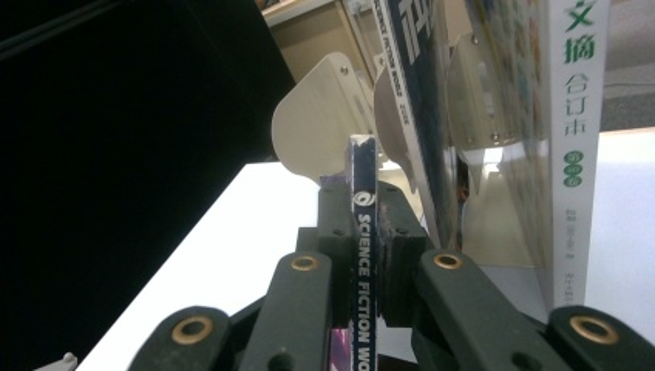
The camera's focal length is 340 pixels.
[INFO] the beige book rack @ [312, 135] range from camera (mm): 355
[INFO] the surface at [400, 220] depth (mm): 83
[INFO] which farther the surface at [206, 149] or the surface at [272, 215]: surface at [206, 149]
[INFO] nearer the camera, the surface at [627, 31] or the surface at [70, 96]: surface at [70, 96]
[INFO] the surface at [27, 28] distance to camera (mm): 1010
